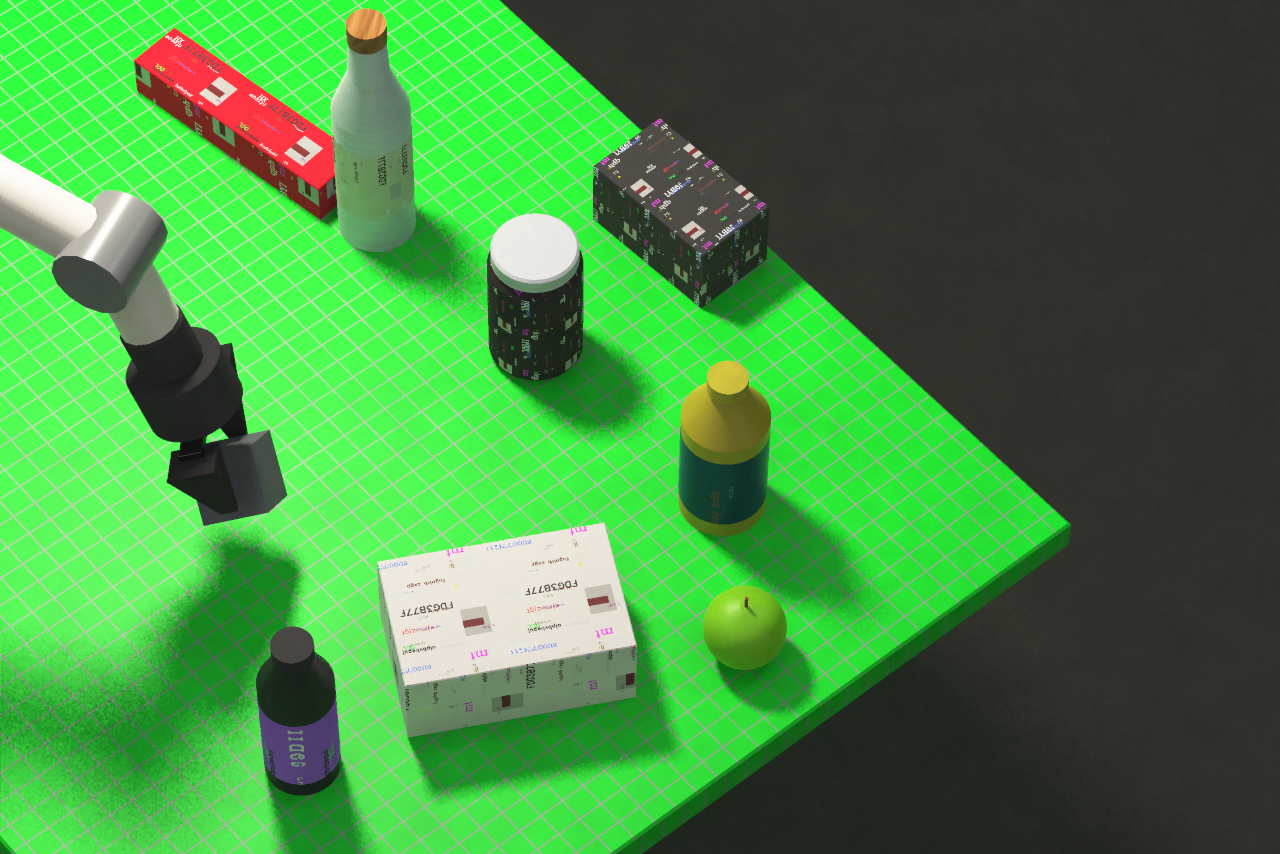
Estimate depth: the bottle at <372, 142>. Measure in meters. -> 3.29
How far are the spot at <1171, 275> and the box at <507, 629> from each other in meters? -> 1.25
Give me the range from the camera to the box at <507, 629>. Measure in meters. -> 3.11
